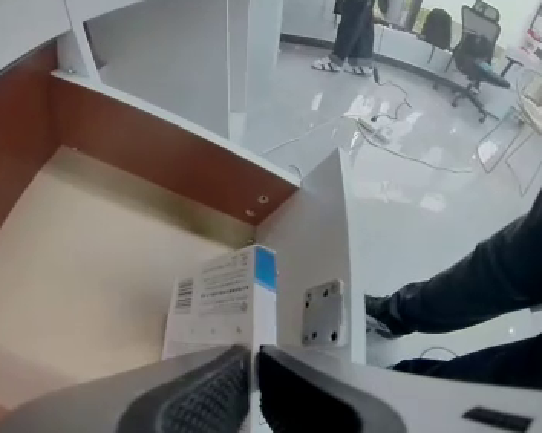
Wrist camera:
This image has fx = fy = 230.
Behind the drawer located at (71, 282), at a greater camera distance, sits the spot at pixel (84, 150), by 4.5 cm.
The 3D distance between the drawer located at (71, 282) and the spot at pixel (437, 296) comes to 58.1 cm.
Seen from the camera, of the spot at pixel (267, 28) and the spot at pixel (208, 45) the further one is the spot at pixel (267, 28).
